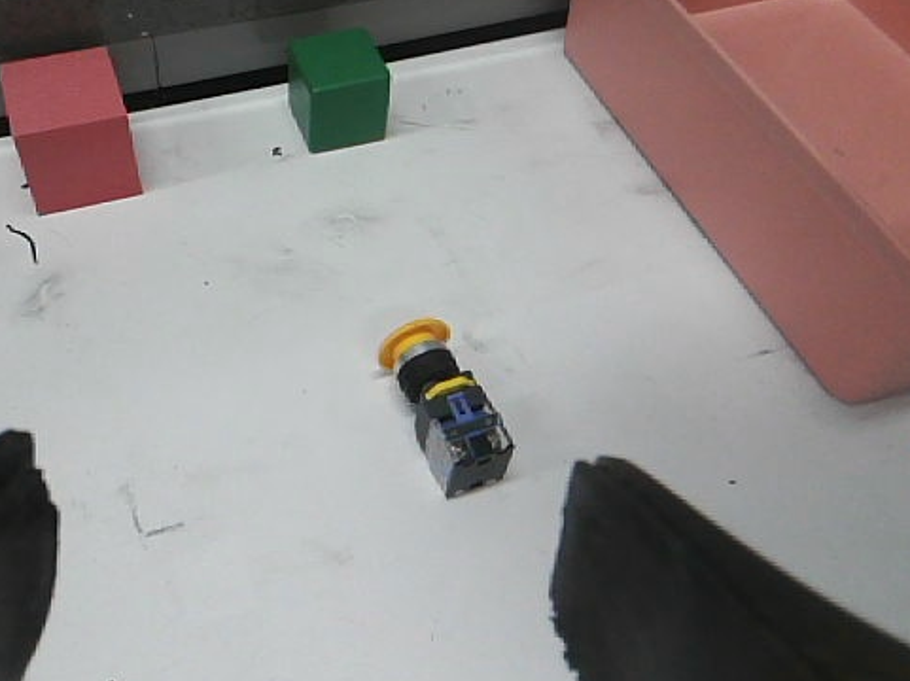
### To drag the pink cube at 69,120 toward the centre of the photo, which way should it be pulled, right or left?
Right.

### If the pink cube at 69,120 were slid sideways to the farther side edge of the photo, which edge would it reach, right or left?
Right.

